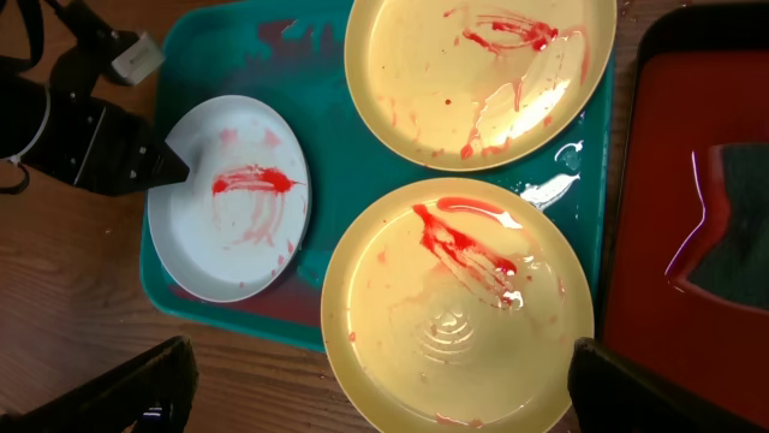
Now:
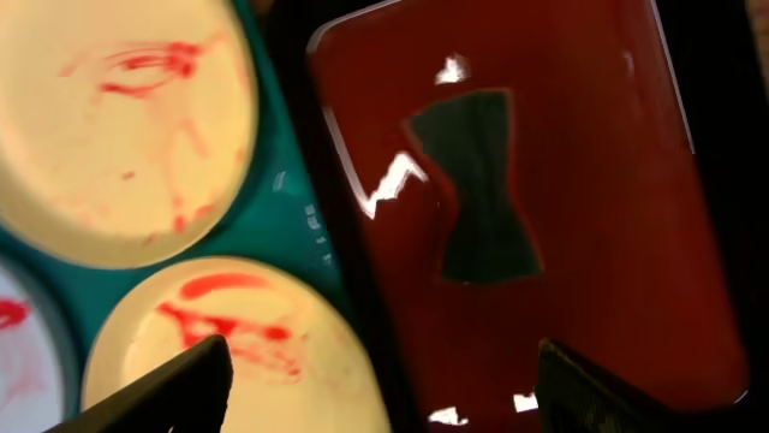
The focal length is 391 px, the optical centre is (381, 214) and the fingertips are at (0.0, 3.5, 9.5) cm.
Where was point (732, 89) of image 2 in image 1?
out of view
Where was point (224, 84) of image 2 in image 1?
[565, 65]
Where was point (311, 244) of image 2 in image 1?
[571, 208]
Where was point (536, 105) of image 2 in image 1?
out of view
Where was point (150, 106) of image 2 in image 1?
[496, 60]
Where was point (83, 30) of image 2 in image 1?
out of view
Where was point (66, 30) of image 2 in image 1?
out of view
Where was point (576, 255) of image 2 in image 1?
out of view
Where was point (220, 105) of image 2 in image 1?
[552, 79]
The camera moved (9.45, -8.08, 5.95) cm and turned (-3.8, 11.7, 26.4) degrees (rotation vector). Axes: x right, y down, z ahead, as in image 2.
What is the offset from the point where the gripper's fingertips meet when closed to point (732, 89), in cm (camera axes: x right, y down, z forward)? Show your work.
Same point in image 1: out of view, so can't triangulate
Estimated depth ~ 17.7 cm
Right of the camera ~ 16.1 cm
Down from the camera ~ -5.7 cm
Offset = (right, down, depth) - fingertips = (16.1, -5.7, 17.7) - (0.0, 3.5, 9.5) = (16.1, -9.2, 8.2) cm
Between the fingers? no
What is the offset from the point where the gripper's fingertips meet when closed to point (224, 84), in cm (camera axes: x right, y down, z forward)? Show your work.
Same point in image 1: (565, 65)
Lens distortion: small
Corrected for the turn = (565, 65) rotated by (3.8, -11.7, -26.4) degrees = (395, -4)
Parallax in x = 395 - 224 = 171 px
Pixels from centre = 395 - 381 = 14 px
Depth = (focal length * move right - pixels from centre * move ahead) / parallax = (391 * 9.45 - 14 * 5.95) / 171 = (3694.95 - 83.3) / 171 = 3611.65 / 171 = 21.1 cm
Right of the camera = (x - centre x) * depth / focal length = (224 - 381) * 21.1 / 391 = -8.5 cm
Down from the camera = (y - centre y) * depth / focal length = (84 - 214) * 21.1 / 391 = -7.0 cm
Offset = (right, down, depth) - fingertips = (-8.5, -7.0, 21.1) - (0.0, 3.5, 9.5) = (-8.5, -10.5, 11.6) cm
Between the fingers? no
